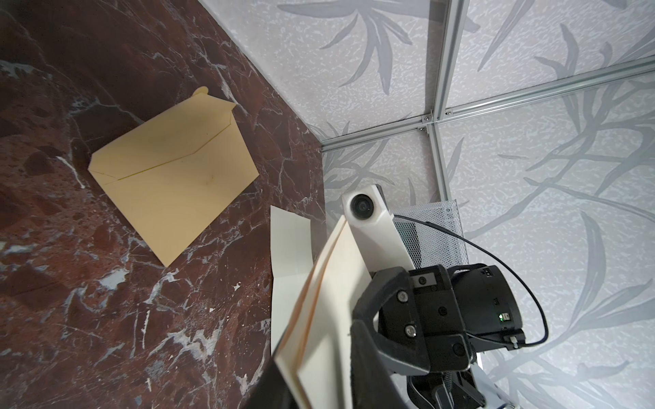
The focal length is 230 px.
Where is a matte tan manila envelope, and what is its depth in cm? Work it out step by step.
Location: (176, 169)
Edge pixels: (147, 120), (221, 211)
Apparent size = √((221 - 147)² + (211 - 120)²) = 117 px
Actual size ≈ 13.8 cm
Distance = focal length · actual size / apparent size = 230 · 13.8 / 117 = 27.1 cm
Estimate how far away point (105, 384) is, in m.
0.190
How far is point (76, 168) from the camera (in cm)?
19.1
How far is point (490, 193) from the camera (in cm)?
67.4
